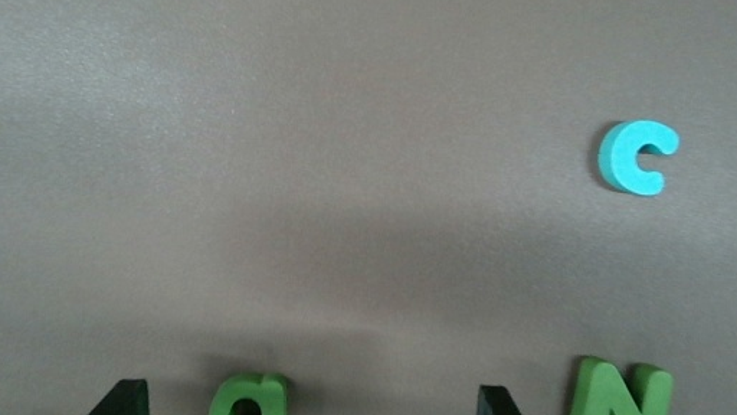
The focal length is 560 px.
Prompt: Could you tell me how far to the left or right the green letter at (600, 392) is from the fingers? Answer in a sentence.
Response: The left-right offset of the green letter at (600, 392) with respect to the end effector is 9.7 cm to the right.

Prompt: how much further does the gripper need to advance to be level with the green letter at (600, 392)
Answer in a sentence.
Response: Along the gripper's pointing direction, the green letter at (600, 392) lies ahead of the fingertips by 2.5 cm.

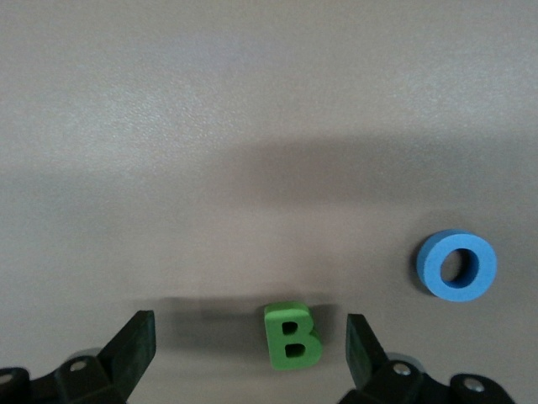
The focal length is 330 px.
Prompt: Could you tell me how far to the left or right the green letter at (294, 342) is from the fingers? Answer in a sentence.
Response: The left-right offset of the green letter at (294, 342) with respect to the end effector is 2.1 cm to the right.

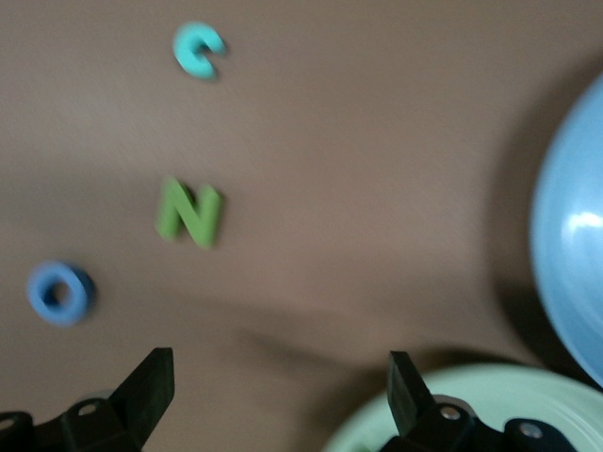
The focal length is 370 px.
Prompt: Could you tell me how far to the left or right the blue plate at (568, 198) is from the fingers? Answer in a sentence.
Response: The left-right offset of the blue plate at (568, 198) with respect to the end effector is 14.3 cm to the right.

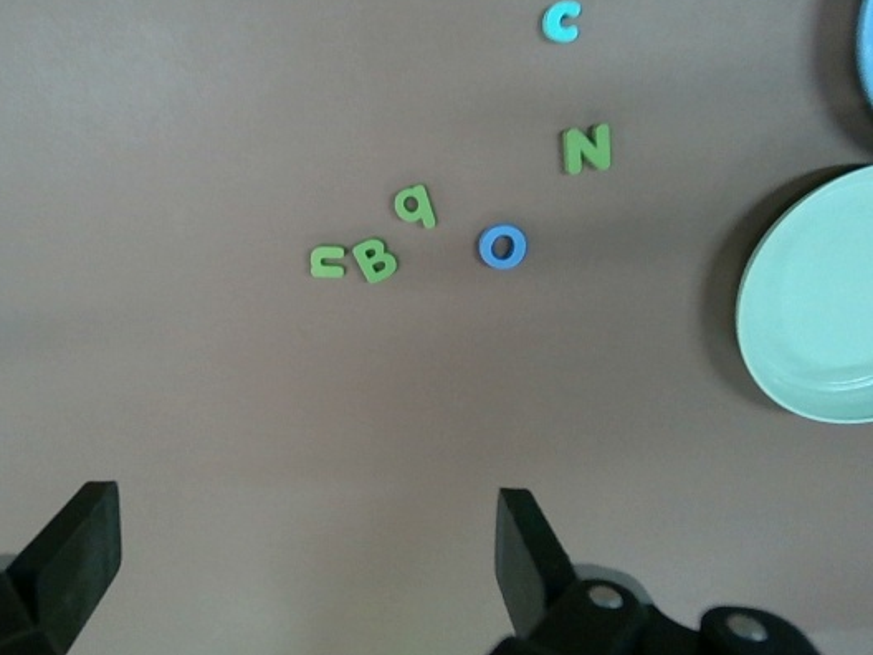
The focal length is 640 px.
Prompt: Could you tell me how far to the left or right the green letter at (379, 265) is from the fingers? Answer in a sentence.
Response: The left-right offset of the green letter at (379, 265) with respect to the end effector is 3.2 cm to the right.

